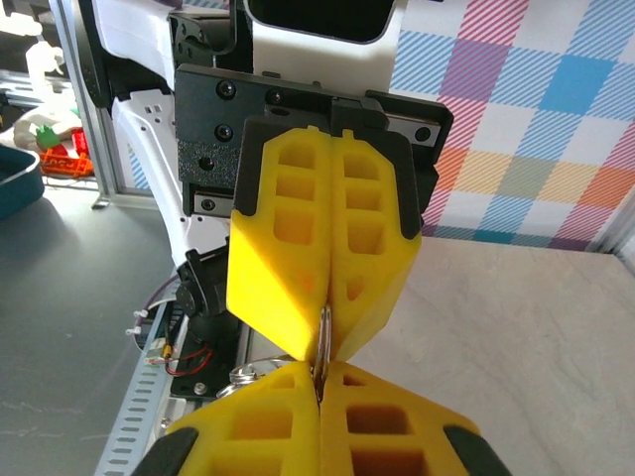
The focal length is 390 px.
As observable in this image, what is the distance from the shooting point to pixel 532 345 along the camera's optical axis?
0.577m

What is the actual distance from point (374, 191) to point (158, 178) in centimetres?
36.9

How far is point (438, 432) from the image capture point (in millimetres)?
61

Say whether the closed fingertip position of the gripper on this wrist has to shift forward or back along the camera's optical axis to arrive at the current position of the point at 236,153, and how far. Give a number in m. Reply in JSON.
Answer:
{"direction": "forward", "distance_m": 0.049}

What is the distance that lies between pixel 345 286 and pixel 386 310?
18 mm

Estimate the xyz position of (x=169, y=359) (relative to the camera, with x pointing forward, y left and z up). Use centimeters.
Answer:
(47.8, 17.7, -14.8)

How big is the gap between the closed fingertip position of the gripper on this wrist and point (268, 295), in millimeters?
25

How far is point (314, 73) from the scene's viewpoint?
0.142 metres

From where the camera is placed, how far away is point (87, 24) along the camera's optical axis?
0.373 m

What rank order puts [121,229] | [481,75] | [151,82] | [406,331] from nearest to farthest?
1. [151,82]
2. [406,331]
3. [481,75]
4. [121,229]

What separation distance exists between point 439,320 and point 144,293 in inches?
17.29

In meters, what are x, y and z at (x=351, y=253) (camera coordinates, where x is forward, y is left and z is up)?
(0.095, -0.009, -0.003)

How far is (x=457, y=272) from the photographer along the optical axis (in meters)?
0.686

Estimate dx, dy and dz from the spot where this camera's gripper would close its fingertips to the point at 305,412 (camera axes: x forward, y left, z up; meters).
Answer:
(-0.024, 0.003, 0.005)

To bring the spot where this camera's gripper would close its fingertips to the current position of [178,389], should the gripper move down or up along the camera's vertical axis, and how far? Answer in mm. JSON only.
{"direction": "down", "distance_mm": 139}

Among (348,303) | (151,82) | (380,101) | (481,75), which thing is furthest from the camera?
(481,75)

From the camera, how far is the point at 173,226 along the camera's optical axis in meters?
0.429

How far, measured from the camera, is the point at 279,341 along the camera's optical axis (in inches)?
3.87

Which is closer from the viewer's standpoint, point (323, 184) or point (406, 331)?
point (323, 184)

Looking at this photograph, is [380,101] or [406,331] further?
[406,331]

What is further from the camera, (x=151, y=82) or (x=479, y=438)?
(x=151, y=82)

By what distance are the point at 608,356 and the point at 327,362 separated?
0.681 meters

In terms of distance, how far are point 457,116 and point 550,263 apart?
33.9cm

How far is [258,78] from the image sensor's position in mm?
130

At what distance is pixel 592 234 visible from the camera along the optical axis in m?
0.835

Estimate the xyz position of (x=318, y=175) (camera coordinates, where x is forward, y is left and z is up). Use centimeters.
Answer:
(10.7, -0.2, 1.8)

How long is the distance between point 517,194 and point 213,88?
777 millimetres
